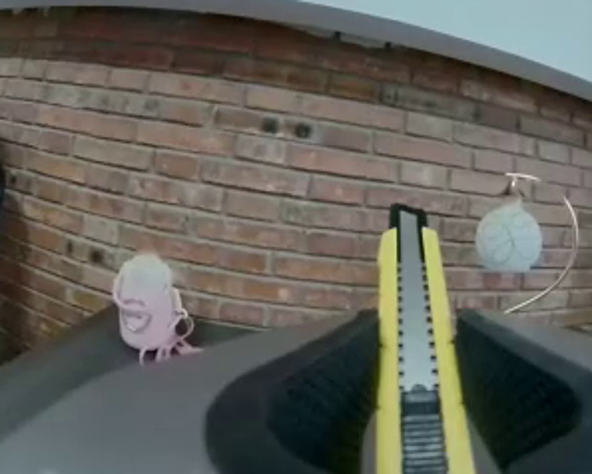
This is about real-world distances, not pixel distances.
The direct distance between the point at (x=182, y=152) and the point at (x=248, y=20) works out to 328 mm.
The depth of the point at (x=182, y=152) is 674 mm.
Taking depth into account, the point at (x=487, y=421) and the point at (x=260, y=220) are 612 mm apart.
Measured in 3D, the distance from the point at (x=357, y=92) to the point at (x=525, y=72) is 401 mm.
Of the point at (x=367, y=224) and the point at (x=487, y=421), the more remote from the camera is the point at (x=367, y=224).
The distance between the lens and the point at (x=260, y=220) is 672 mm.
